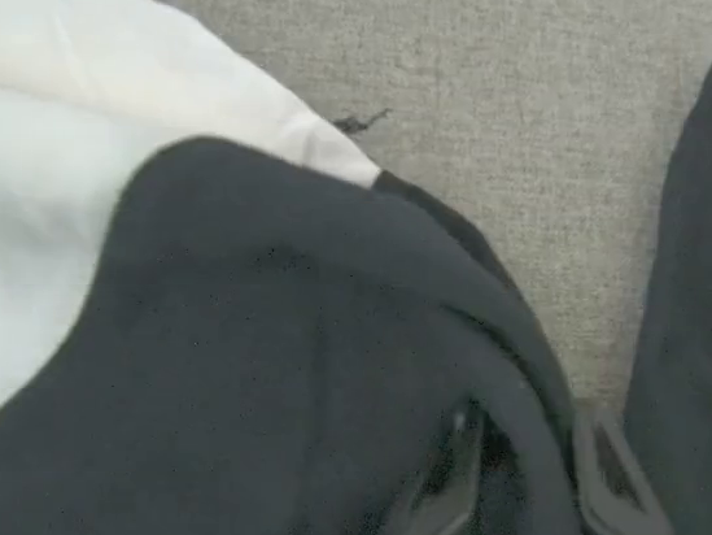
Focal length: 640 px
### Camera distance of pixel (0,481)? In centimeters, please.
That's 12.0 centimeters.

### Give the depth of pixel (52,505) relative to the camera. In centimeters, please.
Its depth is about 11.8 centimeters.

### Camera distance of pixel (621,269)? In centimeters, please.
Roughly 14.8 centimeters from the viewpoint.

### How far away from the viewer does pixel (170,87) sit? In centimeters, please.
Estimated at 15.2 centimeters.

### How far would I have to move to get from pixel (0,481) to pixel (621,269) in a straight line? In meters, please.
roughly 0.130 meters

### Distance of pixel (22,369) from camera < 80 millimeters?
No.

